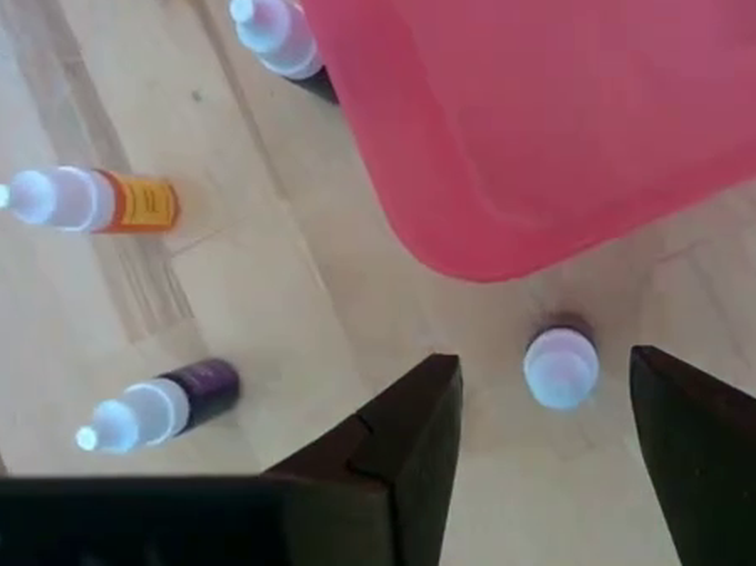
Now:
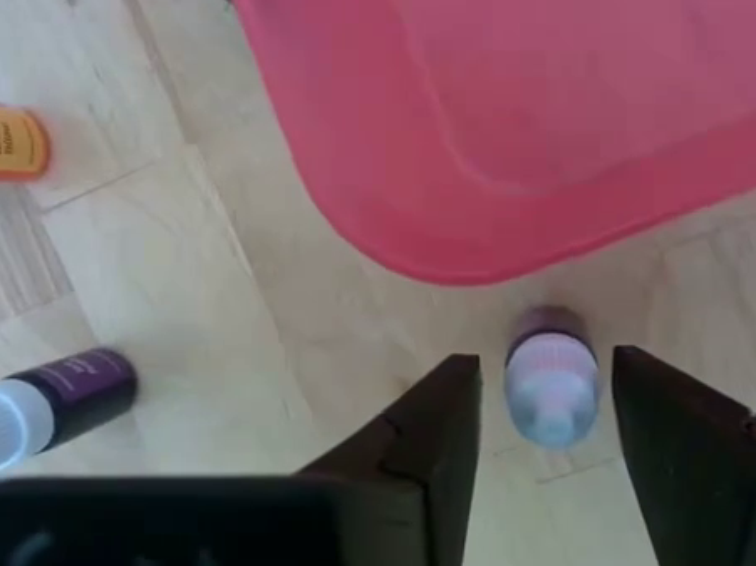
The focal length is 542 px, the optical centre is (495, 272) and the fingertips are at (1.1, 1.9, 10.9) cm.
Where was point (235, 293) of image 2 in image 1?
[316, 313]
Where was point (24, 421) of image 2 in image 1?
[172, 408]
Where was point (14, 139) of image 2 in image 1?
[157, 201]
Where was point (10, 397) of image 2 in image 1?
[163, 391]
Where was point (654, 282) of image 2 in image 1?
[645, 290]
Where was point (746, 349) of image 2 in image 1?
[722, 339]
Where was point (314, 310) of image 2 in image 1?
[377, 324]
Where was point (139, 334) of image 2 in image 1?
[243, 347]
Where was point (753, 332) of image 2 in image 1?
[727, 326]
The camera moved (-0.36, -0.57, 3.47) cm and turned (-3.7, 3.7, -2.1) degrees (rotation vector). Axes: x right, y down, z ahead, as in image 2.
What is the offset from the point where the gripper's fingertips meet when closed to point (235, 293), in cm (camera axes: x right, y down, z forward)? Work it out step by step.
Match in image 1: (316, 313)
Lens distortion: small
Without the rotation = (316, 313) rotated by (3.7, -3.7, 2.1) degrees = (276, 271)
Disparity in x = 276 − 235 = 41 px
Pixels from centre = 276 − 495 = -219 px
Depth = (focal length × move right − pixels from centre × move ahead) ÷ disparity = (542 × (-0.36) − (-219) × 3.47) ÷ 41 = (-195.12 − (-759.93)) ÷ 41 = 564.81 ÷ 41 = 13.8 cm
Right of the camera = (x − centre x) × depth ÷ focal length = (235 − 495) × 13.8 ÷ 542 = -6.6 cm
Down from the camera = (y − centre y) × depth ÷ focal length = (293 − 272) × 13.8 ÷ 542 = 0.5 cm
From the fingertips = (right, down, depth) − fingertips = (-6.6, 0.5, 13.8) − (1.1, 1.9, 10.9) = (-7.7, -1.4, 2.9) cm
If I closed now, would that point be between the fingertips? no
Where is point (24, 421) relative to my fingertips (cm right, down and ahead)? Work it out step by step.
Match in image 1: (172, 408)
Lens distortion: small
Without the rotation = (172, 408) rotated by (3.7, -3.7, 2.1) degrees = (123, 363)
Disparity in x = 123 − 24 = 99 px
Pixels from centre = 123 − 495 = -372 px
Depth = (focal length × move right − pixels from centre × move ahead) ÷ disparity = (542 × (-0.36) − (-372) × 3.47) ÷ 99 = (-195.12 − (-1290.84)) ÷ 99 = 1095.72 ÷ 99 = 11.1 cm
Right of the camera ≈ -9.8 cm
Down from the camera ≈ 3.1 cm
From the fingertips = (right, down, depth) − fingertips = (-9.8, 3.1, 11.1) − (1.1, 1.9, 10.9) = (-10.9, 1.2, 0.2) cm
If I closed now, would that point be between the fingertips? no
